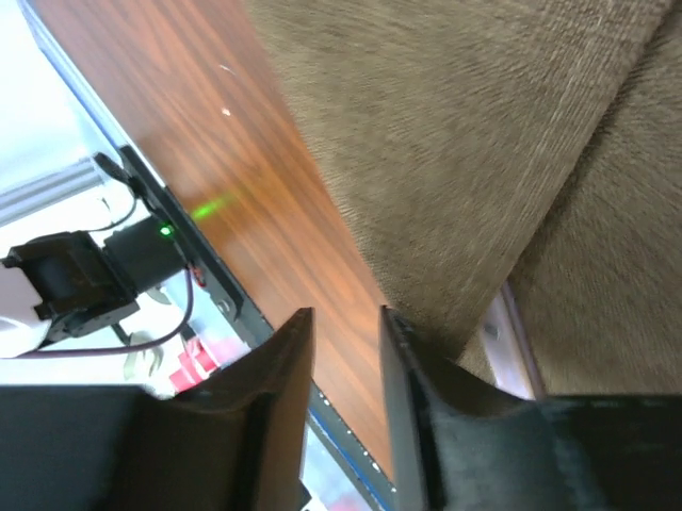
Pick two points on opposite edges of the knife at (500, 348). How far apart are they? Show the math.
True size ≈ 1.4 cm
Endpoints: (485, 354), (527, 339)
Apparent size = √((527 - 485)² + (354 - 339)²) = 45 px
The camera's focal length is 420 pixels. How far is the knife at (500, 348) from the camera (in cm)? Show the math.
Distance from the camera = focal length × true size / apparent size = 420 × 1.4 / 45 = 13.1 cm
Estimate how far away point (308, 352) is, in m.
0.119
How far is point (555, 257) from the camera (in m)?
0.101
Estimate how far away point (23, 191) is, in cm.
61.1
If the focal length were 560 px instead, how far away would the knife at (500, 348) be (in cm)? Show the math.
Distance from the camera = focal length × true size / apparent size = 560 × 1.4 / 45 = 17.4 cm
